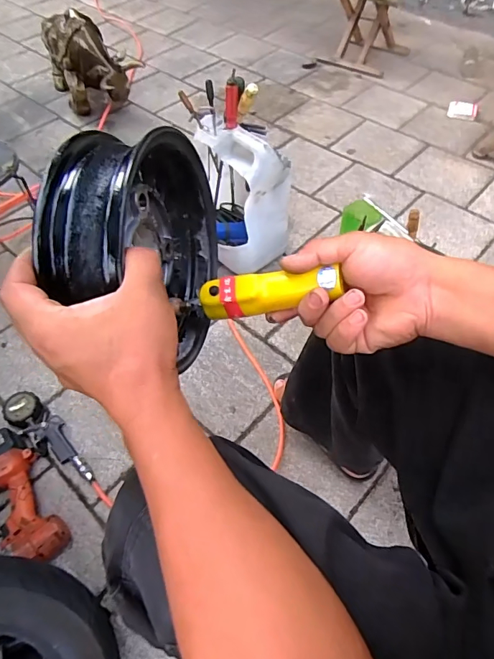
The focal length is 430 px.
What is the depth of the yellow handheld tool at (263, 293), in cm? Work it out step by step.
Opposite edges: (199, 301), (343, 284)
Physical span parallel to the image plane ≈ 14.0 cm
Apparent span = √((343 - 199)² + (301 - 284)²) = 145 px
Distance from the camera = focal length × physical span / apparent span = 430 × 14.0 / 145 = 41.5 cm
